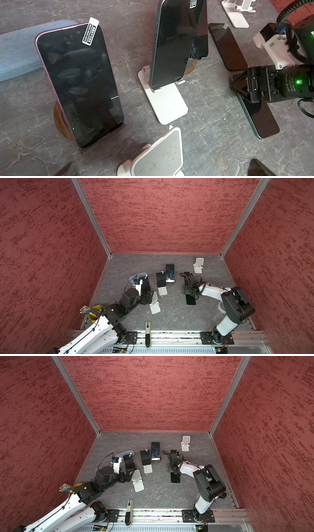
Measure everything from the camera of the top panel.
Q1. Is the blue-grey case seen at (1, 54) inside 23 centimeters of the manipulator's finger tips? Return a boolean.
A1. false

Q2. Is the purple-edged phone seen at (80, 85) inside 7 centimeters of the manipulator's finger tips? Return a boolean.
A2. false

Q3. Is the empty white stand seen at (159, 174) inside 7.1 centimeters of the manipulator's finger tips? Return a boolean.
A3. false

